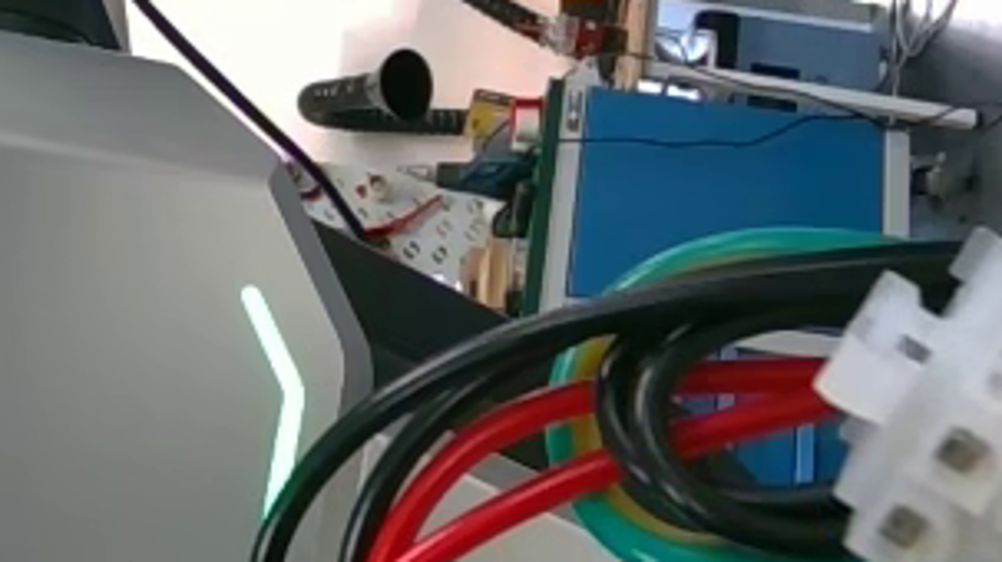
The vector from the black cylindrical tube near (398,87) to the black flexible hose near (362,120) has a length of 13.7 centimetres.
